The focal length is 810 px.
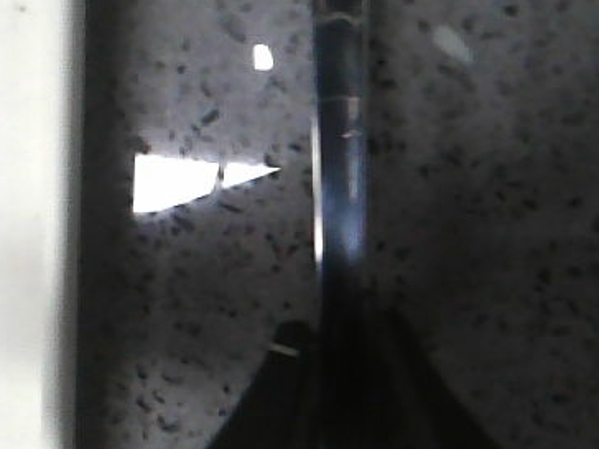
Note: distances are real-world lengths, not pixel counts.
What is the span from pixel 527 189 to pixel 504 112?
12mm

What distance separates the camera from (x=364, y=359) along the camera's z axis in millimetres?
102

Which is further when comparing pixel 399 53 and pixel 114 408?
pixel 114 408

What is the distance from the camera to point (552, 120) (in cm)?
11.8

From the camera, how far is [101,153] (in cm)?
12.7

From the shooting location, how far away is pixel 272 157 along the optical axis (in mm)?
124

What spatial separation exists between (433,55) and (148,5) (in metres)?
0.043

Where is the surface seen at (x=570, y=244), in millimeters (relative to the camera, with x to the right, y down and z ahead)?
(41, 3, 123)

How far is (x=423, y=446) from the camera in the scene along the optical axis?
0.081 meters

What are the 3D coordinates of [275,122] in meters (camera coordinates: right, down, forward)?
(-0.004, -0.016, 0.123)

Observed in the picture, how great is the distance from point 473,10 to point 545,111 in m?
0.018

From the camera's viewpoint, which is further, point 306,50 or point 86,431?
point 86,431

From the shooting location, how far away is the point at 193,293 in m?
0.132

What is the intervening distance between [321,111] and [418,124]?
15mm

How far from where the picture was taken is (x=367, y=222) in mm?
125

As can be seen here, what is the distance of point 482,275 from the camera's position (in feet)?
0.413

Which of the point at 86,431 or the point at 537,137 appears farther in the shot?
the point at 86,431

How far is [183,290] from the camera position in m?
0.132

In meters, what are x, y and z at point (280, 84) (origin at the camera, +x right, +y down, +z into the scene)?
(-0.003, -0.021, 0.121)

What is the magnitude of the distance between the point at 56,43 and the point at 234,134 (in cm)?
2.9
